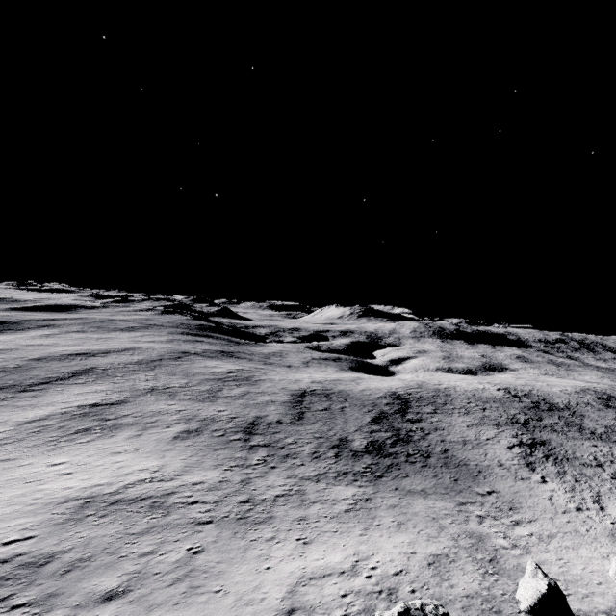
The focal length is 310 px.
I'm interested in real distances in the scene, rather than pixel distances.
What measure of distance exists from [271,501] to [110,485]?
40.7 ft

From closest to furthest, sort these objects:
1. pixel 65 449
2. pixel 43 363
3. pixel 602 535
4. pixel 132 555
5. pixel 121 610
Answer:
1. pixel 121 610
2. pixel 132 555
3. pixel 602 535
4. pixel 65 449
5. pixel 43 363

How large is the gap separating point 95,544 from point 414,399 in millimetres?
52390

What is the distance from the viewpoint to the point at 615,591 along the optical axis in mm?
18031

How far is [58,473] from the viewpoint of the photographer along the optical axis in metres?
25.7

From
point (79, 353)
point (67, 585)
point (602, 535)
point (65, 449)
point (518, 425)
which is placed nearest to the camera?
point (67, 585)

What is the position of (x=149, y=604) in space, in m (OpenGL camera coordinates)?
(-6.97, -13.08, -13.56)

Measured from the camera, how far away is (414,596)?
15.8m

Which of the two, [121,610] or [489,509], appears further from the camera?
[489,509]

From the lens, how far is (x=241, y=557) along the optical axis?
1725 cm

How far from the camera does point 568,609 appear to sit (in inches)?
576

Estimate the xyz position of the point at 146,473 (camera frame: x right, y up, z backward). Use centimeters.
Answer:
(-1368, -1401, -2614)

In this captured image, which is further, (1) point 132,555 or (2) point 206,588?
(1) point 132,555

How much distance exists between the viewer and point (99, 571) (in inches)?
601

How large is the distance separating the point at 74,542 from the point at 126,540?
2633 millimetres

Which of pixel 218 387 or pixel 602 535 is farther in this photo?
pixel 218 387

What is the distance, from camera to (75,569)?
50.0 feet

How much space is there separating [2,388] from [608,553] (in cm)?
7705

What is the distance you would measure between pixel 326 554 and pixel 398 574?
4178 millimetres

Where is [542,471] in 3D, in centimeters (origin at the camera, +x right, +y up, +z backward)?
(2758, -1920, -3625)

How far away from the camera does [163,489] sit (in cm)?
2359

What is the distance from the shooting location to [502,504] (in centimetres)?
2955

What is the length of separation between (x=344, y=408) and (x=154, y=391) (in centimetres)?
3177
